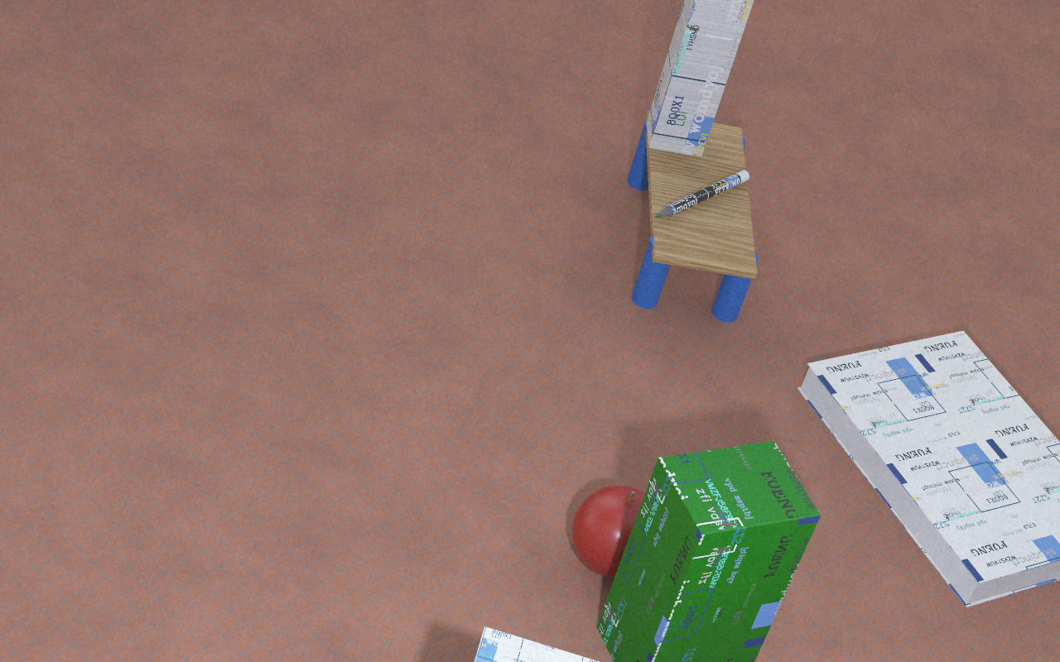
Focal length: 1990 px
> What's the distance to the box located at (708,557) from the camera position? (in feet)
3.9 ft
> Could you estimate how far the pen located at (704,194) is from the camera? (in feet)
5.2 ft
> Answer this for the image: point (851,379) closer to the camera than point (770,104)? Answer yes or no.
yes
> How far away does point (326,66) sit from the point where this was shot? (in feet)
5.7 ft
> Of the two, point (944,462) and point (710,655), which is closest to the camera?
point (710,655)
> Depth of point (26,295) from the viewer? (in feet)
4.7 ft
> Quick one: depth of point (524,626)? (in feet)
4.3 ft
